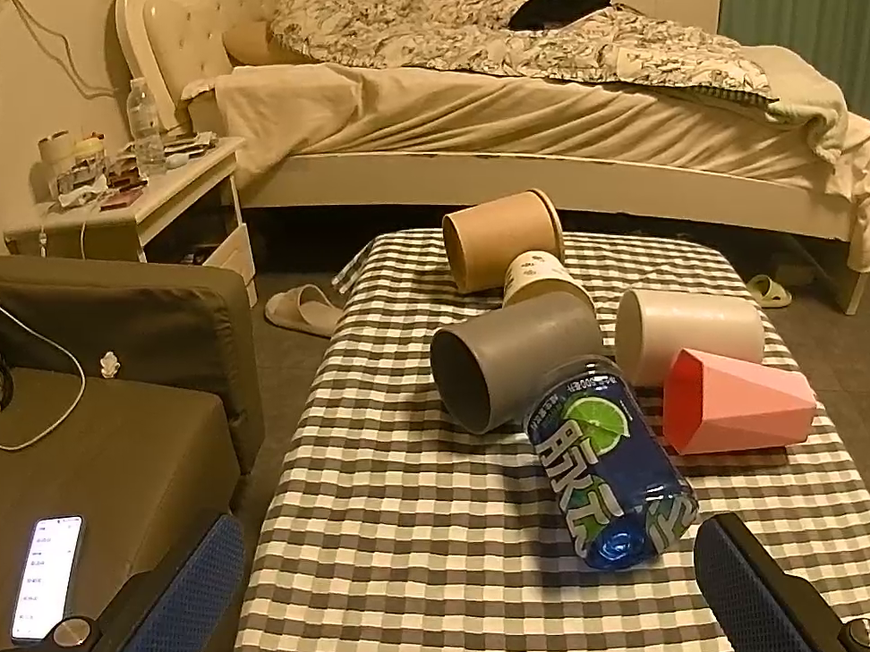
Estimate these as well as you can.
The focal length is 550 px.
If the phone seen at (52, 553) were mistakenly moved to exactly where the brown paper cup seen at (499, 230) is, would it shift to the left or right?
Right
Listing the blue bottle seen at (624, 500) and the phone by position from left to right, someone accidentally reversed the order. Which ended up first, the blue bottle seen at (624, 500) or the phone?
The blue bottle
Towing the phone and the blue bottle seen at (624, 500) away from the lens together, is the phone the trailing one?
No
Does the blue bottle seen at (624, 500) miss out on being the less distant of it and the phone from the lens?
No
